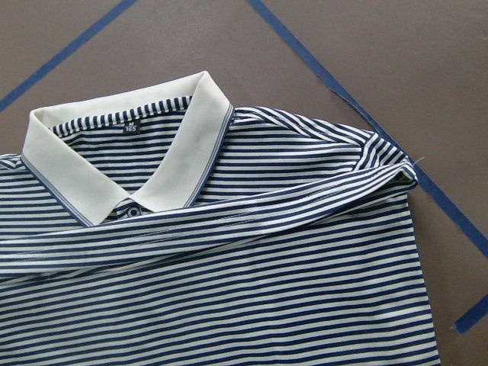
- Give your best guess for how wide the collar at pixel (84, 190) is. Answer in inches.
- About 4.1 in, judging by the image.
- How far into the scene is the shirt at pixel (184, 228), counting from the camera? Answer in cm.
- Roughly 28.5 cm from the viewpoint.
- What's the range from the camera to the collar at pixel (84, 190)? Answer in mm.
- 301 mm.
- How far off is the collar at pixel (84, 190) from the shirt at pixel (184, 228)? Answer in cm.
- It's about 9.5 cm.
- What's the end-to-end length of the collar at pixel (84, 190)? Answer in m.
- 0.171 m end to end.
